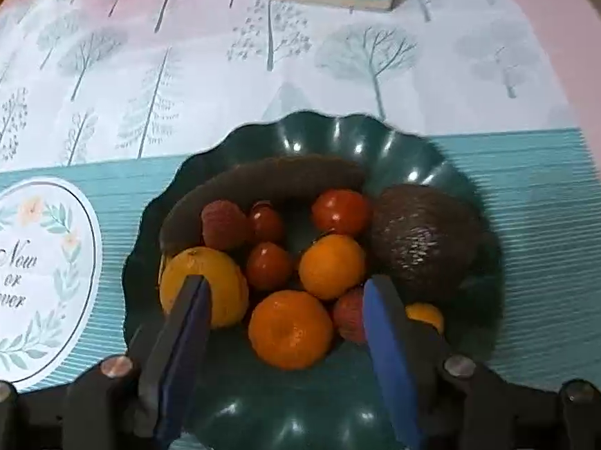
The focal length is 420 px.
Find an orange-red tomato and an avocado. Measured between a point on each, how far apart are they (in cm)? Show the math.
Orange-red tomato: pixel (267, 262), depth ≈ 24.5 cm
Avocado: pixel (424, 237), depth ≈ 21.4 cm
Difference in the image plane ≈ 8.6 cm
Depth difference = 24.5 − 21.4 = 3.1 cm
Total distance = √(difference in the image plane² + depth difference²) = √(8.6² + 3.1²) = 9.1 cm
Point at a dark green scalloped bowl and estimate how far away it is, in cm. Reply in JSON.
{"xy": [321, 418], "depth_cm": 20.7}
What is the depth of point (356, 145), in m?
0.296
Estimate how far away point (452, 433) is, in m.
0.064
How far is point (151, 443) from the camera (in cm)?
6.6
